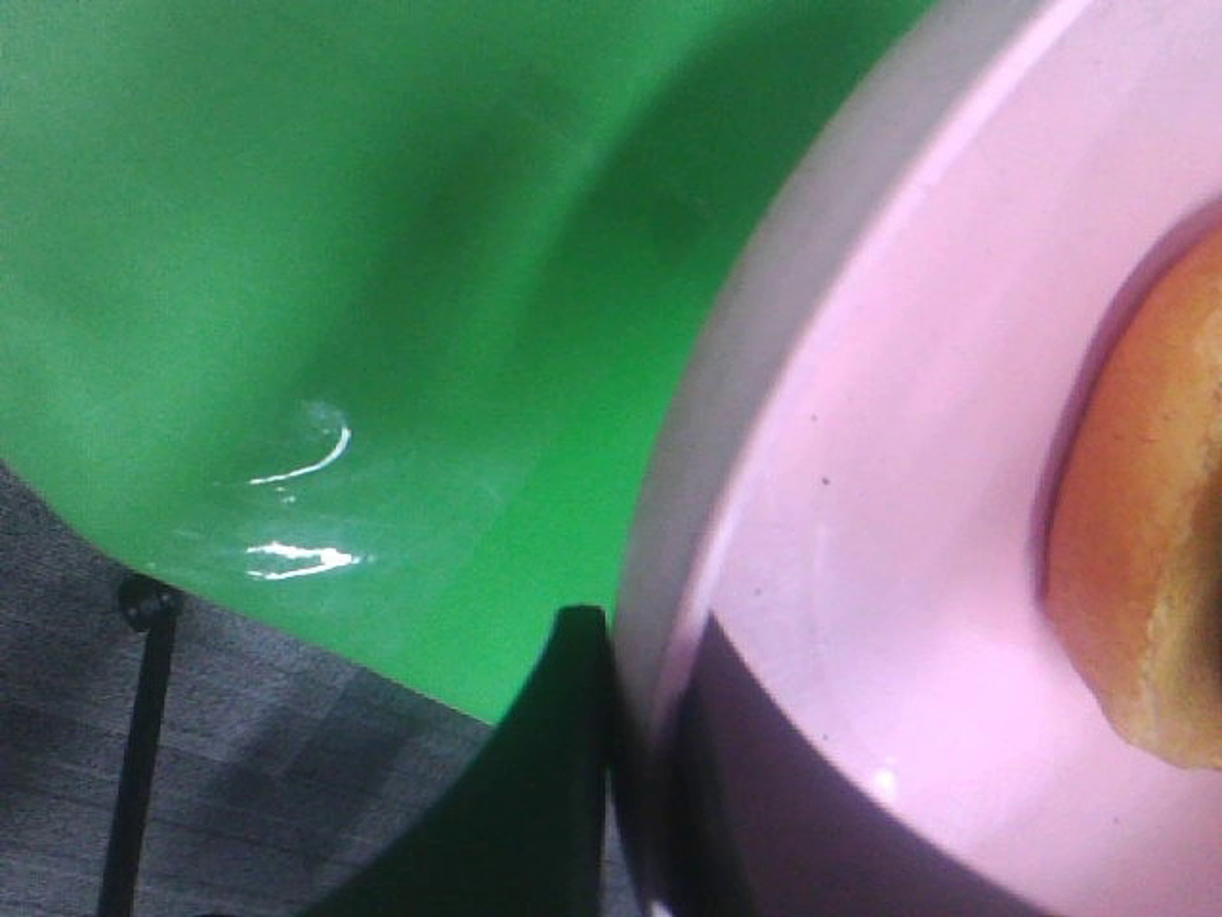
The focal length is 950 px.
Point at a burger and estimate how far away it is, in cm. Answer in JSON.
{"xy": [1156, 554], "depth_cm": 14.1}
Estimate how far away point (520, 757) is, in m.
0.081
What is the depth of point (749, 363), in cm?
8.7
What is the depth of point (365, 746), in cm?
111.0
